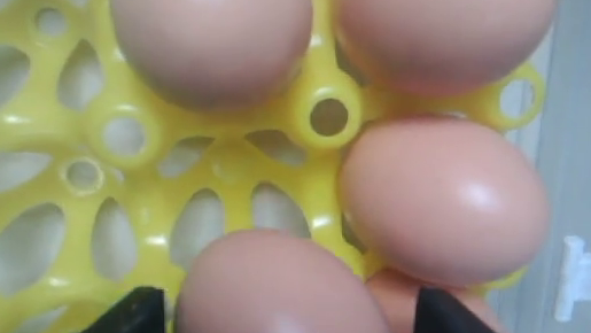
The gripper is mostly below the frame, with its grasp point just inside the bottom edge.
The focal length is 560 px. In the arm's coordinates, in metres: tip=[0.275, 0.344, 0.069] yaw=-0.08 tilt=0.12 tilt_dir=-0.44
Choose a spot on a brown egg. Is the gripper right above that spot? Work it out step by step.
Brown egg: at (212, 14)
Going straight down, the gripper lands at: (293, 327)
Gap right in the image ≈ -0.015 m
Gap up in the image ≈ 0.064 m
Image right, in the arm's axes = (cos(yaw), sin(yaw)) = (cos(-0.08), sin(-0.08)) = (0.997, -0.080)
Image up, in the arm's axes = (-sin(yaw), cos(yaw)) = (0.080, 0.997)
Move = gap right × image right + gap up × image up = -0.015 × (0.997, -0.080) + 0.064 × (0.080, 0.997) = (-0.010, 0.065) m
Goal = tip + move = (0.275, 0.344) + (-0.010, 0.065) = (0.265, 0.409) m
Distance to move = √((-0.010)² + 0.065²) = 0.066 m
Lined up (within 0.02 m)? 0.066 ≥ 0.02, so no
